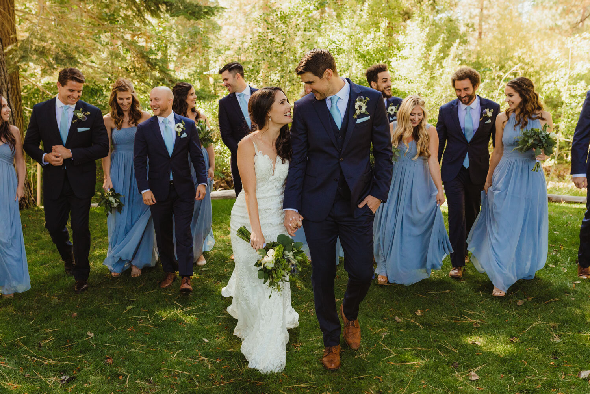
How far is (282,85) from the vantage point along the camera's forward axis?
14320 millimetres

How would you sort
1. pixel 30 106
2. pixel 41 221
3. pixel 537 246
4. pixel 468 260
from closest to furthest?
1. pixel 537 246
2. pixel 468 260
3. pixel 41 221
4. pixel 30 106

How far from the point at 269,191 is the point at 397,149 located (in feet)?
6.81

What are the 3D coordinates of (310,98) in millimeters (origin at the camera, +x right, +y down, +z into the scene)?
(118, -743, 3514)

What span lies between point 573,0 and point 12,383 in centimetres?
2483

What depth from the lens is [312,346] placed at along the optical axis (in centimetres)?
400

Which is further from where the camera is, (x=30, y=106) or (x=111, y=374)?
(x=30, y=106)

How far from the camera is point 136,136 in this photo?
509 centimetres

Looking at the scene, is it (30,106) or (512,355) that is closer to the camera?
(512,355)

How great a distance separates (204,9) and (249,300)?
8.54 m

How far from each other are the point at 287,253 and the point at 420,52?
15.2 meters

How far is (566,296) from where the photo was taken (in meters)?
4.89

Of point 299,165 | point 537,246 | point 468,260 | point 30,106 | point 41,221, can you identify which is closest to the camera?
point 299,165

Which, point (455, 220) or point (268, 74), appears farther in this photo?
point (268, 74)

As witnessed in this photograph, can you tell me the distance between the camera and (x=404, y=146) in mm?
5297

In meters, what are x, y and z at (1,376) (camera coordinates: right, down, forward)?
(-2.21, 1.35, 3.51)

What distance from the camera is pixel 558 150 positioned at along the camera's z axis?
15.6 metres

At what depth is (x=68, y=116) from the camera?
16.7ft

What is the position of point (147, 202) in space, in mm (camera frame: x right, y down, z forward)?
(-1592, 62, 5016)

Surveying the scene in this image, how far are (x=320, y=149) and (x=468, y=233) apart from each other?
2.95 meters

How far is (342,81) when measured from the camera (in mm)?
3568

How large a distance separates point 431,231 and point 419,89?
467 inches

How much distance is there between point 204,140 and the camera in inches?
243
